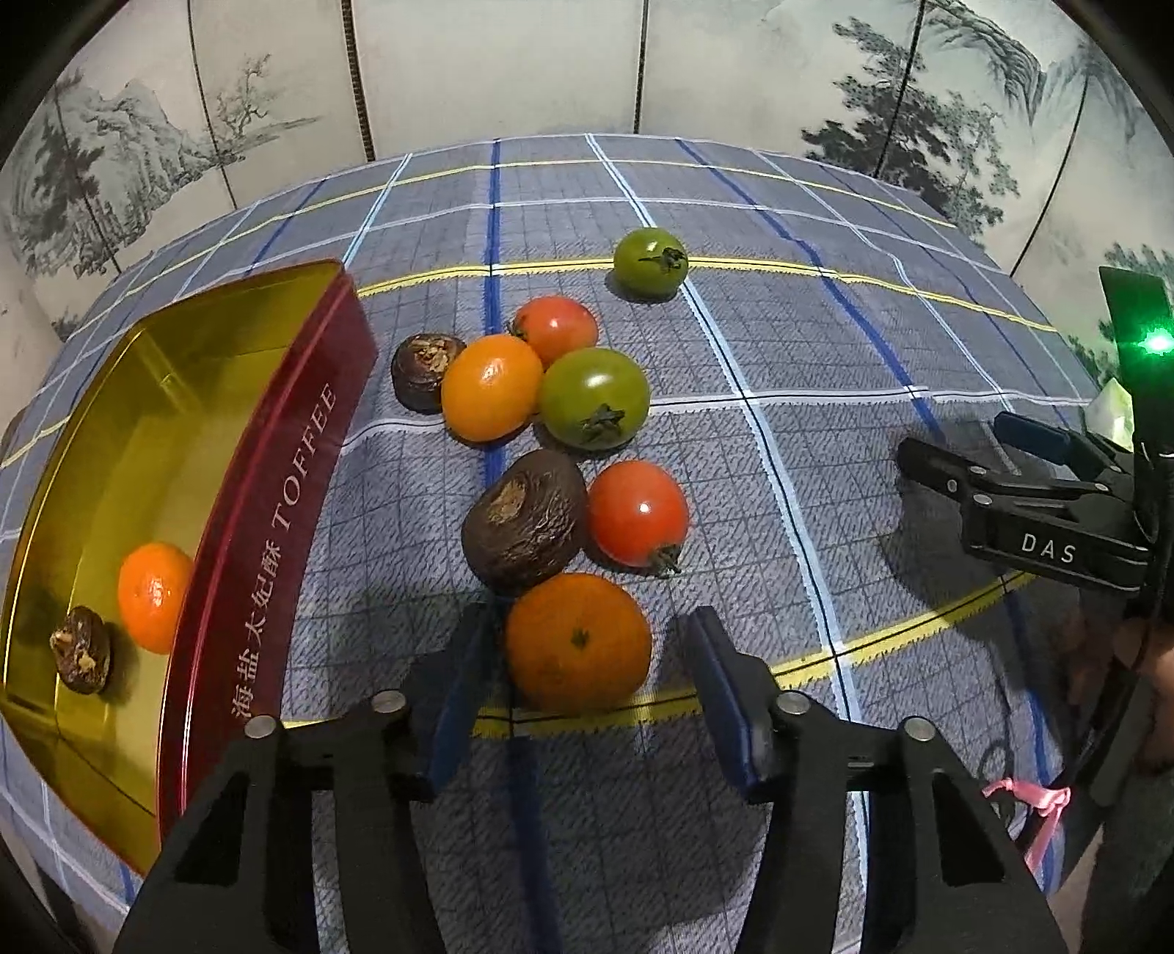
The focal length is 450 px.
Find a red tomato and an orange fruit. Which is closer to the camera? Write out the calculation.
Red tomato: pixel (637, 513), depth: about 12.2 cm
Orange fruit: pixel (491, 387), depth: about 14.4 cm
Comparison: 12.2 < 14.4
Answer: red tomato
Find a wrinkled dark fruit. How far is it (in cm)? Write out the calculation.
Location: (524, 520)
Edge pixels: (477, 577), (581, 473)
Size in the image = sqrt((581 - 477)^2 + (577 - 473)^2) = 147 px
Real size: about 4.1 cm
Distance = focal length * real size / size in the image = 450 * 4.1 / 147 = 12.6 cm
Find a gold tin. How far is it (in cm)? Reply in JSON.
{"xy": [271, 528], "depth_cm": 11.6}
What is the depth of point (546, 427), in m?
0.154
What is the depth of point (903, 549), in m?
0.145
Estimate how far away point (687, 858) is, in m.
0.094
